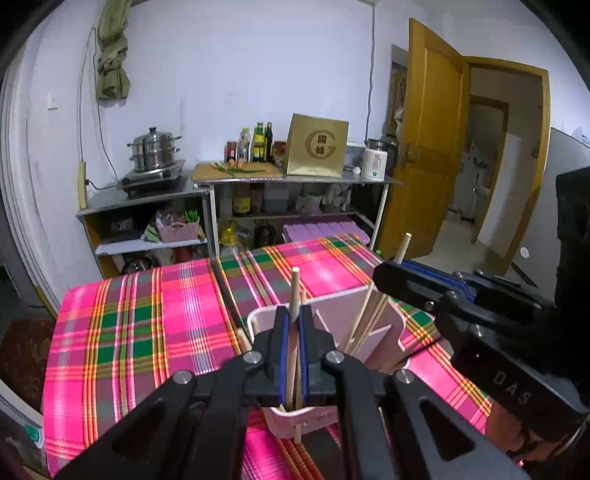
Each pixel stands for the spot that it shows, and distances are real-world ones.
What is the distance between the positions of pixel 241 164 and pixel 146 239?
0.65 metres

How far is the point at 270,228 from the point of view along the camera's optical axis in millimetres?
1566

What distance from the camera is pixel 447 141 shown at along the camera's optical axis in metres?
1.30

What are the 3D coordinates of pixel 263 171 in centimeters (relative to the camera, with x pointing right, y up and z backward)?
(-14.1, 40.6, -107.4)

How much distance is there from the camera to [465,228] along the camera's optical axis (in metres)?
2.79

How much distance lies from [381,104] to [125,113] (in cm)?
180.0

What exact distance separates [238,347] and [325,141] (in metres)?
1.00

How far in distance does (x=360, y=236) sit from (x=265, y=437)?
1.39 meters

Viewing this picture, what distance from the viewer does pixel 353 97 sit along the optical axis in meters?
1.30

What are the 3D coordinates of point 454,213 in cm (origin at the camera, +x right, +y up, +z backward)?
(261.1, 63.6, -292.1)

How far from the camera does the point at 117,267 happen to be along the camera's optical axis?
1124 millimetres

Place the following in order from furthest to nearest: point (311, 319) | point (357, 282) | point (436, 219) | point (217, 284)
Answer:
1. point (436, 219)
2. point (357, 282)
3. point (217, 284)
4. point (311, 319)

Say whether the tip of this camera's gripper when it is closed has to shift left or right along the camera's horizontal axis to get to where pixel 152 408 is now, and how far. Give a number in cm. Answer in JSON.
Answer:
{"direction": "left", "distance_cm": 4.2}

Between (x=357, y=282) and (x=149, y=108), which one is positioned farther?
(x=149, y=108)

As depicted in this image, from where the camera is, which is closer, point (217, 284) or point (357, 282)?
point (217, 284)

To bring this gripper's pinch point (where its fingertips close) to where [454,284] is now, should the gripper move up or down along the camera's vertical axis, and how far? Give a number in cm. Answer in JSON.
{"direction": "up", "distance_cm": 1.8}

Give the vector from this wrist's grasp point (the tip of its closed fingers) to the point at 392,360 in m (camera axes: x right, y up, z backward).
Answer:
(0.111, -0.084, -0.082)

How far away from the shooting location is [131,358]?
0.26 m

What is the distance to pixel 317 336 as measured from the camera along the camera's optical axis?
0.308 ft

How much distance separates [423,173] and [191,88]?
1658 millimetres

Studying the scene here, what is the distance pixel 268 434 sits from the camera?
0.21 metres

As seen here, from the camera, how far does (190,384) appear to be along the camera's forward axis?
6.0 centimetres

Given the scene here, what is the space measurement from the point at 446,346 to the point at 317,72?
1.60 metres

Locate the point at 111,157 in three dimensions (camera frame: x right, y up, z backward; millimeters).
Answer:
(-1165, 622, -1014)

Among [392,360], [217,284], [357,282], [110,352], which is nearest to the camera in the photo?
[392,360]

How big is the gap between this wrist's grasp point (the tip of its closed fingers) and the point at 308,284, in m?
0.32
